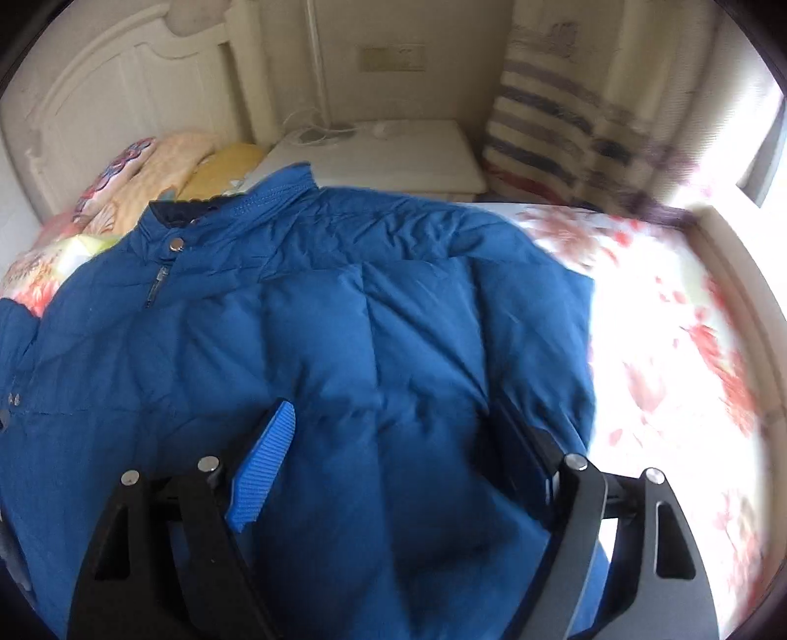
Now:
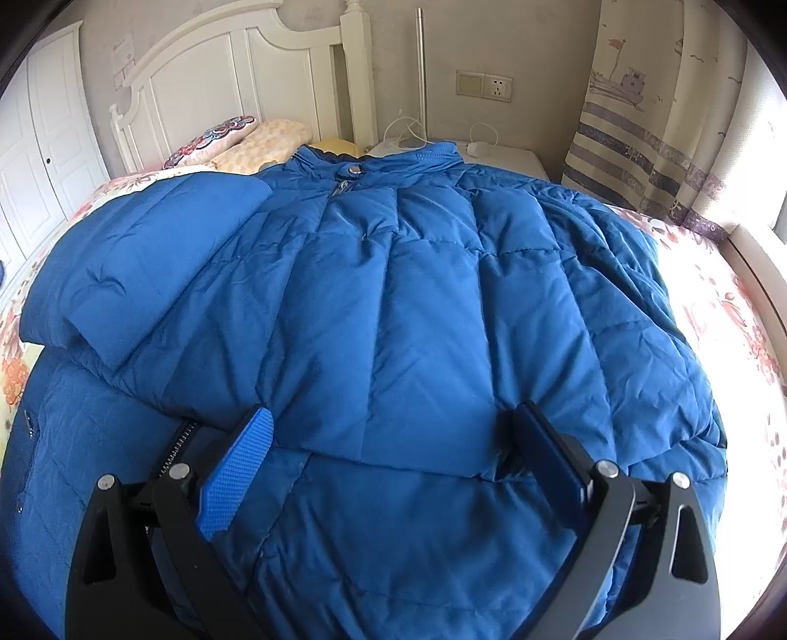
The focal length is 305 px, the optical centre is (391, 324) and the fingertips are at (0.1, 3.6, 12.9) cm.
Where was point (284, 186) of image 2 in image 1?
[116, 281]
